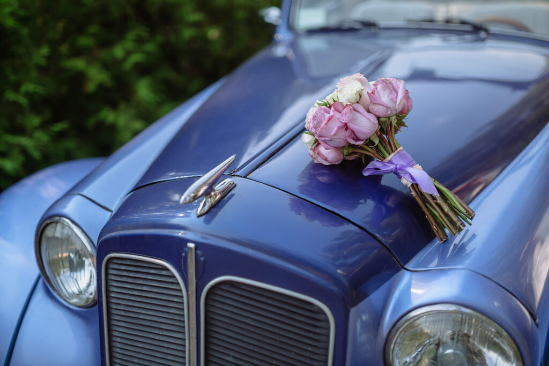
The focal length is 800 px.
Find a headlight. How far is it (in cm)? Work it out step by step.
Pixel: (67, 261)
Opposite edges: (50, 218), (85, 306)
Size in pixels = √((85 - 50)² + (306 - 218)²) = 95 px
Real size ≈ 16.3 cm
Depth = focal length × real size / size in pixels = 800 × 16.3 / 95 = 137.3 cm
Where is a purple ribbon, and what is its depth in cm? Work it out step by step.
Pixel: (402, 170)
Opposite edges: (372, 161), (438, 192)
Size in pixels = √((438 - 372)² + (192 - 161)²) = 73 px
Real size ≈ 11.3 cm
Depth = focal length × real size / size in pixels = 800 × 11.3 / 73 = 123.8 cm
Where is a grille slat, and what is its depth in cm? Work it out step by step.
Pixel: (259, 325)
Opposite edges: (210, 311), (317, 342)
Size in pixels = √((317 - 210)² + (342 - 311)²) = 111 px
Real size ≈ 16.4 cm
Depth = focal length × real size / size in pixels = 800 × 16.4 / 111 = 118.2 cm
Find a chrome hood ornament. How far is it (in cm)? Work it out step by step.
Pixel: (209, 188)
Opposite edges: (182, 204), (236, 156)
Size in pixels = √((236 - 182)² + (204 - 156)²) = 72 px
Real size ≈ 11.0 cm
Depth = focal length × real size / size in pixels = 800 × 11.0 / 72 = 122.2 cm
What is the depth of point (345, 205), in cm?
119.9
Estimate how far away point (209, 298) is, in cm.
119.5
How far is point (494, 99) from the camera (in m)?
1.514
